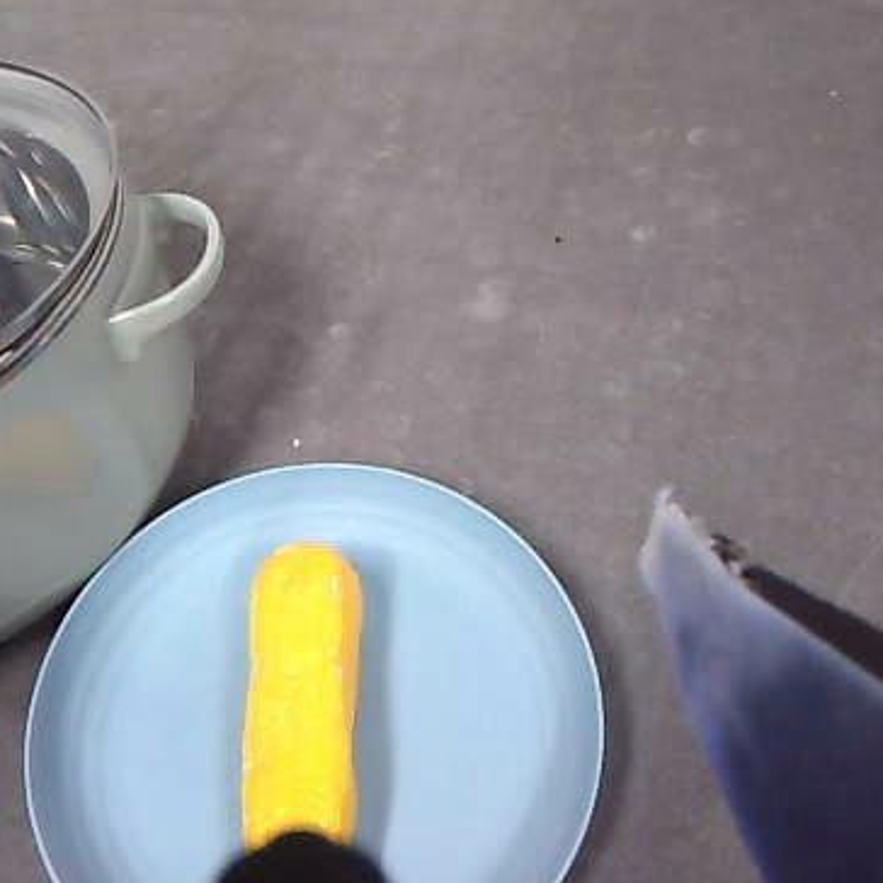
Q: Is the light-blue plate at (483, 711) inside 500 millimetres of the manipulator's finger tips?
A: Yes
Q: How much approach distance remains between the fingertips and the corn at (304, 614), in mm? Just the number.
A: 208
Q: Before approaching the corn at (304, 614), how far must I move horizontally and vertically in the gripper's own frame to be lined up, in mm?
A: right 8; down 158
